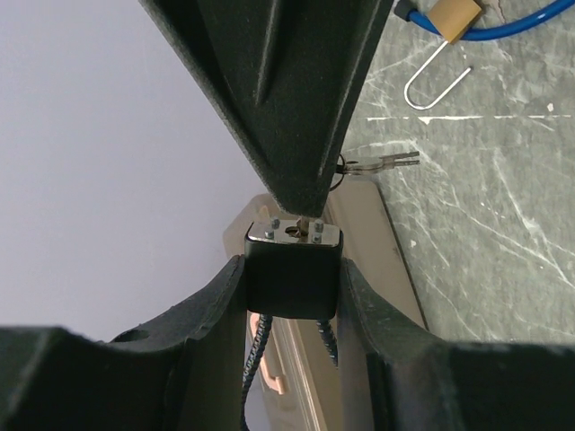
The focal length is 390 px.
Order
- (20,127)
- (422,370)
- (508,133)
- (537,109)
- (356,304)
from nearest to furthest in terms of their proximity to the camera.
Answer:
(422,370), (356,304), (537,109), (508,133), (20,127)

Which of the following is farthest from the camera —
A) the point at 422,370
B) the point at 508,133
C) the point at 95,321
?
the point at 95,321

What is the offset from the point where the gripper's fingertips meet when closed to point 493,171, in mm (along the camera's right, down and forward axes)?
(232, -69, 278)

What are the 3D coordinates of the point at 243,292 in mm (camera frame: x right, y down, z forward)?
(-13, 24, 120)

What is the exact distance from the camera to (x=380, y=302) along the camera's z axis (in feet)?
0.314

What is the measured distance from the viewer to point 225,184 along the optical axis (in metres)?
0.704

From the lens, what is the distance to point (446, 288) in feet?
1.700

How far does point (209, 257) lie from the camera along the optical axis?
72.0 cm

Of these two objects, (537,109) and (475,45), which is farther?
(475,45)

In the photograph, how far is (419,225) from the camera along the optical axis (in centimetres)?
54.7

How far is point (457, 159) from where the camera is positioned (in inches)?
18.45

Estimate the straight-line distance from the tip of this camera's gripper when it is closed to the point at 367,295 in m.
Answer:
0.052

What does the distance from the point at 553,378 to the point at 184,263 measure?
0.703 meters

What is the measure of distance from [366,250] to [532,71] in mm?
296

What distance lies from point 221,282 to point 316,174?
0.041 metres

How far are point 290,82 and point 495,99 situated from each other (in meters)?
0.400

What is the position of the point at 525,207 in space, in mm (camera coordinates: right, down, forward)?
(257, -8, 400)

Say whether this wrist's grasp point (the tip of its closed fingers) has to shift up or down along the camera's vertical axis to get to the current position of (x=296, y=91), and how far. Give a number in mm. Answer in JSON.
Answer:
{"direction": "up", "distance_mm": 50}

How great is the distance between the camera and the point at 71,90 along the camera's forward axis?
0.571 m

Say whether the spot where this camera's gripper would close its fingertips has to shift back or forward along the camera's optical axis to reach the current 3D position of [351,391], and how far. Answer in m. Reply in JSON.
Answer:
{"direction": "back", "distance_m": 0.058}

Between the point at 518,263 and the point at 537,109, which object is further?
the point at 518,263

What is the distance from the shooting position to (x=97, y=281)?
25.21 inches

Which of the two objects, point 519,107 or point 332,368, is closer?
point 519,107

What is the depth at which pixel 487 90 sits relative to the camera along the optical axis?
1.373 ft

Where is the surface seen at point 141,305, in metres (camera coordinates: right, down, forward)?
(-0.249, 0.155, 0.680)

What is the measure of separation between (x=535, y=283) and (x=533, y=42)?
250mm

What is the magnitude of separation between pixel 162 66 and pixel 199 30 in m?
0.584
